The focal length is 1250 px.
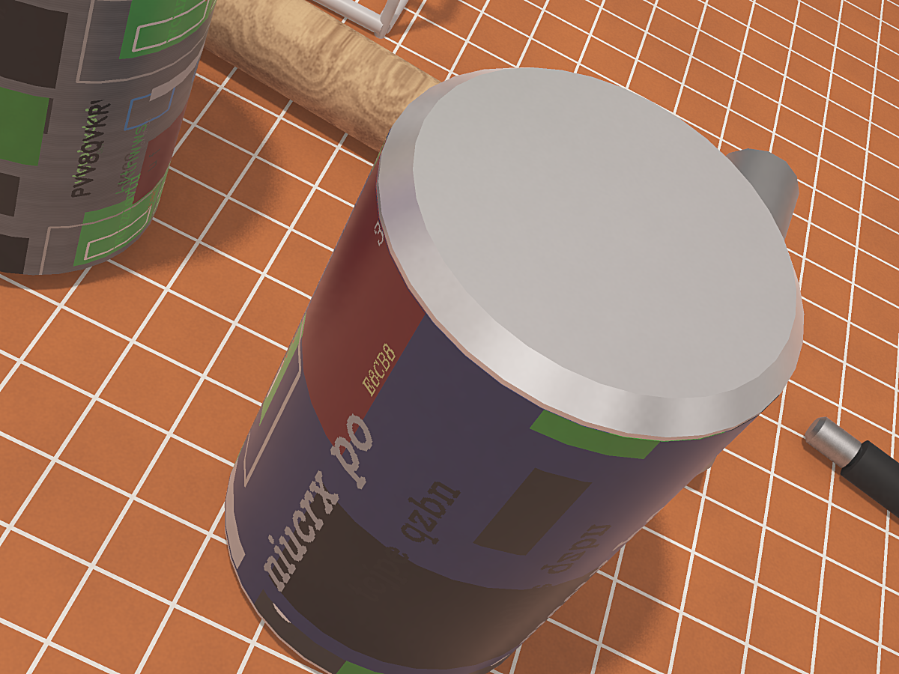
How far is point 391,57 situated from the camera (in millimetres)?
332

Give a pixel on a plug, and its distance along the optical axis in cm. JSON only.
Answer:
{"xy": [858, 462], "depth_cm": 33.1}

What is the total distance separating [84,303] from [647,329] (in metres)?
0.150

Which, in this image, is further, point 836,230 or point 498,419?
point 836,230

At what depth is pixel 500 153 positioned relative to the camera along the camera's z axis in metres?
0.194

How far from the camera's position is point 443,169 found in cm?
18.7

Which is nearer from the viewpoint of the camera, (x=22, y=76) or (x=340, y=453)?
(x=340, y=453)

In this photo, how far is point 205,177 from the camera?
318mm

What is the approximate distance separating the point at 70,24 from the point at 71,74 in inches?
0.47

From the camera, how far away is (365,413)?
7.72 inches

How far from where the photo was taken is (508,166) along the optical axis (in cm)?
19.3

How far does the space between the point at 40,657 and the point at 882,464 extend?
0.216 metres

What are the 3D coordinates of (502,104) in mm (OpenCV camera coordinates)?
(9, -37, 201)

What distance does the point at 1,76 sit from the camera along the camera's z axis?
0.229m

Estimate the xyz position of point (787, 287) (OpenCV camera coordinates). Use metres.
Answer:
(0.054, -0.008, 0.200)

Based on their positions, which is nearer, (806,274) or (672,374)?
(672,374)

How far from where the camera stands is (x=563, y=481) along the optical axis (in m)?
0.186
